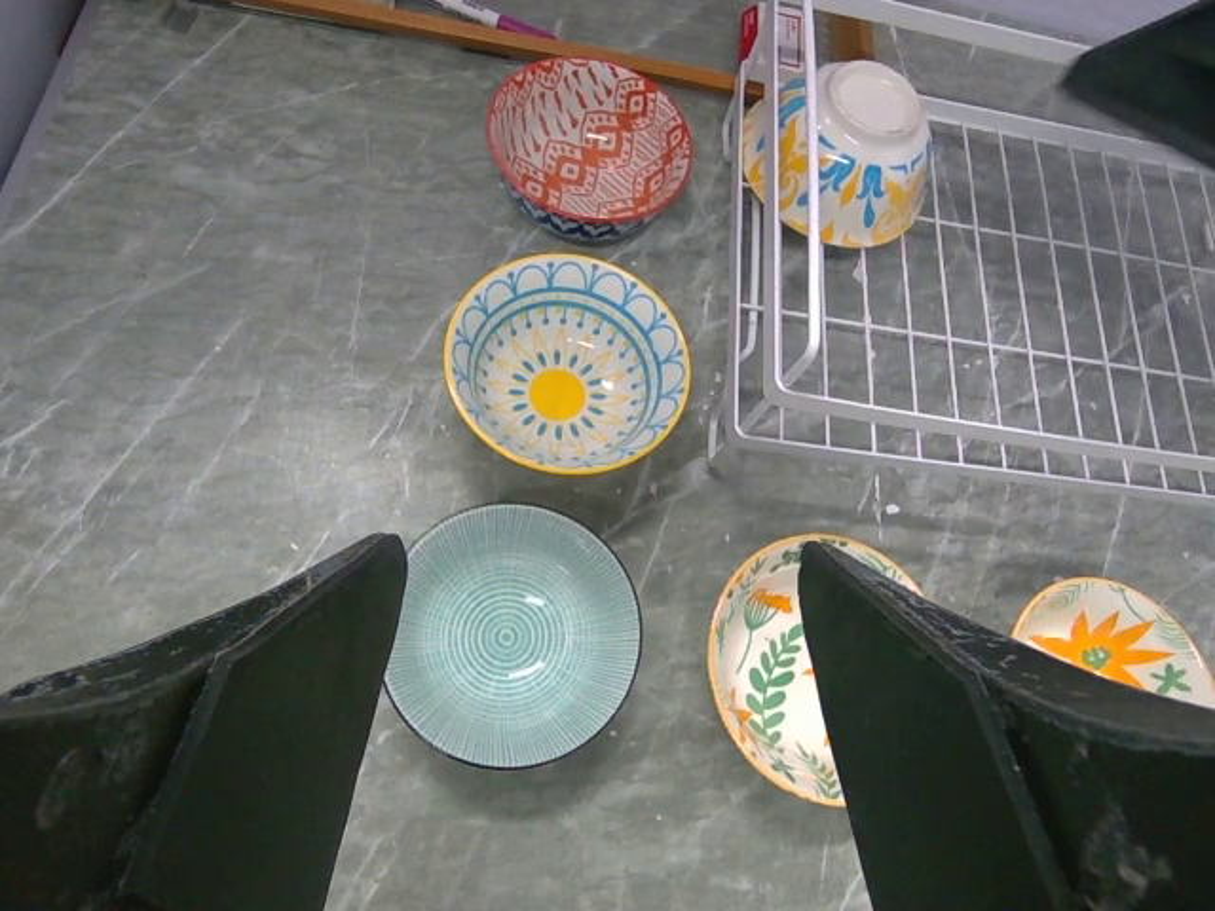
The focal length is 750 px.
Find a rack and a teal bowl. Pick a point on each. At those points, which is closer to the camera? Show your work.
Rack: pixel (1022, 340), depth ~ 49.8 cm
Teal bowl: pixel (517, 650), depth ~ 35.7 cm
Depths: 35.7 < 49.8
Closer: teal bowl
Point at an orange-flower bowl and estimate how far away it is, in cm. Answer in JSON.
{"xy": [762, 672], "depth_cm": 38.1}
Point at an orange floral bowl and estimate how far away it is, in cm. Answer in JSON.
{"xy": [589, 141], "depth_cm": 46.3}
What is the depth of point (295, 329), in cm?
40.7
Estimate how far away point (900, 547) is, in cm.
43.1
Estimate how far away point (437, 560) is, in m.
0.337
